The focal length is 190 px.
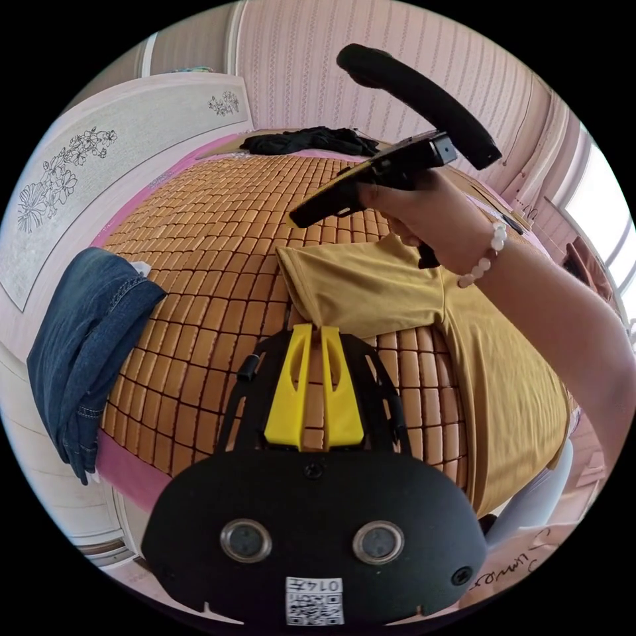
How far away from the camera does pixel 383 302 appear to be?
0.722ft

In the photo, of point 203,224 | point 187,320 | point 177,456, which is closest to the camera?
point 177,456

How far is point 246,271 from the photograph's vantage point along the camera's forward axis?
23.8cm

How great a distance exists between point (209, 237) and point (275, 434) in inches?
13.25

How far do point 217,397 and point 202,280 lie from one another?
16.2 centimetres

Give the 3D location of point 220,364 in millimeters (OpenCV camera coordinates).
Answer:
(-105, 42, 177)

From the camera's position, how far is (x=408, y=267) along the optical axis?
0.807ft

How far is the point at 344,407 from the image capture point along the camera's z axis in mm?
71

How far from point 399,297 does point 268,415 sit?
212mm

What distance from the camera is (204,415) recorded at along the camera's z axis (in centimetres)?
15.1

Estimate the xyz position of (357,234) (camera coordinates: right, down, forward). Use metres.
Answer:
(0.065, -0.155, 0.296)

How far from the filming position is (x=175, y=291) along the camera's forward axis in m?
0.214

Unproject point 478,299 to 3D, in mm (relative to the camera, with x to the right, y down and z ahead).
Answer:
(278, -44, 253)

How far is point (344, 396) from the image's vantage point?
0.248 ft

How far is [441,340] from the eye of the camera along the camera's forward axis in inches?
8.32

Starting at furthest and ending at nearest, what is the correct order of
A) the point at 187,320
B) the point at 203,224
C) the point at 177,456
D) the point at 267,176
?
1. the point at 267,176
2. the point at 203,224
3. the point at 187,320
4. the point at 177,456

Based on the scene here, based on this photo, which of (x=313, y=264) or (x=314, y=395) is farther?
(x=313, y=264)

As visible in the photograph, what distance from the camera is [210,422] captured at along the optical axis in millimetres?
149

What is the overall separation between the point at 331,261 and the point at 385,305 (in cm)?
8.9

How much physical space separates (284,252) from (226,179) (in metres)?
0.450

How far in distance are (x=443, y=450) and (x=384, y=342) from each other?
0.143 metres

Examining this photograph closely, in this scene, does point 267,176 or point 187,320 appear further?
point 267,176

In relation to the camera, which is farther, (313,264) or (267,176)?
(267,176)
